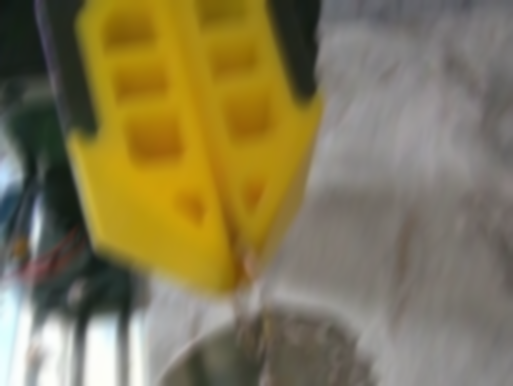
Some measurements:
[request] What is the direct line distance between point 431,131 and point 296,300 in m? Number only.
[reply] 0.233
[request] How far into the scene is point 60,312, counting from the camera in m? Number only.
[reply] 0.403
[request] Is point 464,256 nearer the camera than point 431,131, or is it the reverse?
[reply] point 464,256
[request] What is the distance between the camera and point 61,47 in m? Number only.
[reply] 0.109
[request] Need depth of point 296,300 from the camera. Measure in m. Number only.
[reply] 0.404
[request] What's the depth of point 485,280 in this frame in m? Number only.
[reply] 0.410
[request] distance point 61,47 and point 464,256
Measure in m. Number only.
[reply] 0.381
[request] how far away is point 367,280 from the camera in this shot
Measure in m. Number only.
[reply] 0.414
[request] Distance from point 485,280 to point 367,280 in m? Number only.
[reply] 0.087
